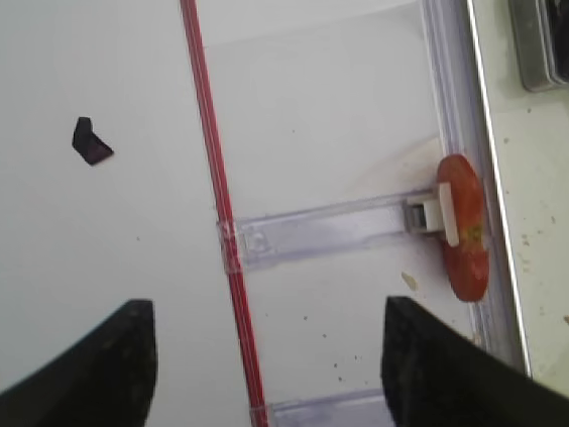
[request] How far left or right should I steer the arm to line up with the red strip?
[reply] 5.2 cm to the left
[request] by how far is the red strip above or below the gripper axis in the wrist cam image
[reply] 7.5 cm up
